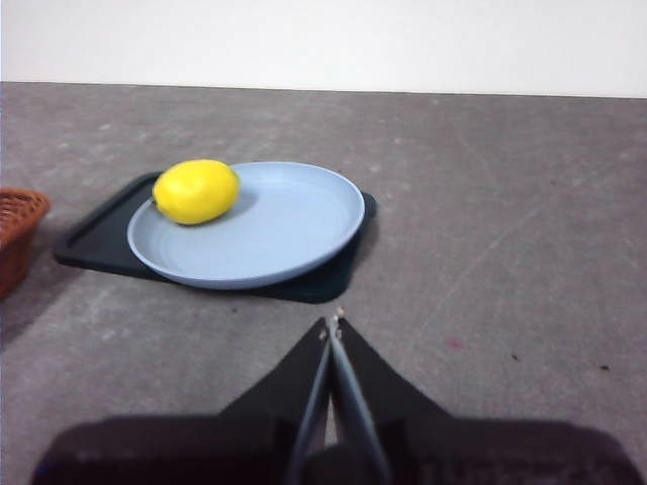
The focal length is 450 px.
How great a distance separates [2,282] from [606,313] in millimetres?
440

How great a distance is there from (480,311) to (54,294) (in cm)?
32.9

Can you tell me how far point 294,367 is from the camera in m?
0.097

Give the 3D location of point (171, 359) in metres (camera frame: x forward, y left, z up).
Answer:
(0.304, 0.106, -0.079)

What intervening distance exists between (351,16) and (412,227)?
43.9cm

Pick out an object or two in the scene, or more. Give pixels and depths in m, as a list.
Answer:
- light blue plate [273, 237]: 0.400 m
- flat black tray [96, 240]: 0.417 m
- lemon [196, 190]: 0.391 m

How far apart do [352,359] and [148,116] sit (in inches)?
27.33

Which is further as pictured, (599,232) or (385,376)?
(599,232)

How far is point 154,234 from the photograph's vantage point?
0.398m

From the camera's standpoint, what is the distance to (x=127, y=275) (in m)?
0.379

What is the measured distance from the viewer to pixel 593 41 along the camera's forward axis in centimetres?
65.1

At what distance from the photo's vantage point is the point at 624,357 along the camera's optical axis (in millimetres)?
288

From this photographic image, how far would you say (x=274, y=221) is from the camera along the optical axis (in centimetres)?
42.1

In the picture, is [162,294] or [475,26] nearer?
[162,294]

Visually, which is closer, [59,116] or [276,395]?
[276,395]

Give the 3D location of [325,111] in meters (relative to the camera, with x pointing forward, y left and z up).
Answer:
(0.683, 0.010, 0.194)

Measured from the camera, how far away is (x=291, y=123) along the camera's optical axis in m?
0.649

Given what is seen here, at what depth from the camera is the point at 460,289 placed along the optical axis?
347 millimetres
